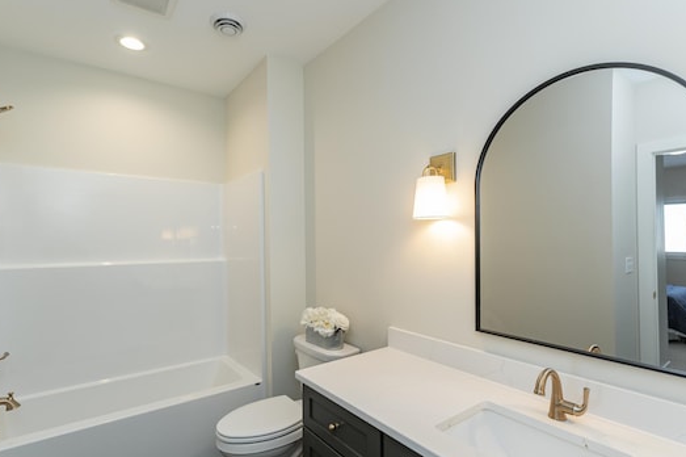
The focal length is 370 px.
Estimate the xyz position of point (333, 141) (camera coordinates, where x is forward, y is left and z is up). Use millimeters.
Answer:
(2259, 58, 527)

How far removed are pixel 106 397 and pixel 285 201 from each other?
1.80 meters

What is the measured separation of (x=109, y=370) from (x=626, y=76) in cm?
315

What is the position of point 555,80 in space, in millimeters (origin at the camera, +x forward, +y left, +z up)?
(1269, -713, 494)

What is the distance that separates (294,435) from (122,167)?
2.20m

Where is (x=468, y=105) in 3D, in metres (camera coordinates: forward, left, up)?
(1.52, -0.51, 0.49)

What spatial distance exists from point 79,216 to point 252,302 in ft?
4.32

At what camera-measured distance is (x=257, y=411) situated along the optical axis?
1899 mm

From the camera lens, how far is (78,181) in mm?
2492

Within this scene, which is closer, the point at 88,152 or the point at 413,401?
the point at 413,401

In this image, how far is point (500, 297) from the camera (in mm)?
1392

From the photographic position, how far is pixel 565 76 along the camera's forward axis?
1.24 m

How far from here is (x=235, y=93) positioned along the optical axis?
2.92 m

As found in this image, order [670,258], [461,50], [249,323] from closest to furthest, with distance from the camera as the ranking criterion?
[670,258]
[461,50]
[249,323]

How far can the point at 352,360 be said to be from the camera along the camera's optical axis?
64.0 inches

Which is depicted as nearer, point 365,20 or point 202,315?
point 365,20

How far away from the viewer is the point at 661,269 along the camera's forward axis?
3.46 ft

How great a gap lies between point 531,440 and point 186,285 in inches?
96.9

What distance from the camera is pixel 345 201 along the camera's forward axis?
7.10 ft

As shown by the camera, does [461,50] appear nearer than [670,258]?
No

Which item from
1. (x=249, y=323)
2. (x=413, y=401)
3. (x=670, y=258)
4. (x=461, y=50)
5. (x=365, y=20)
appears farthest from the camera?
(x=249, y=323)

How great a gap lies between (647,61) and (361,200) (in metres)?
1.28

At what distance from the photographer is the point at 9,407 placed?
1.85m
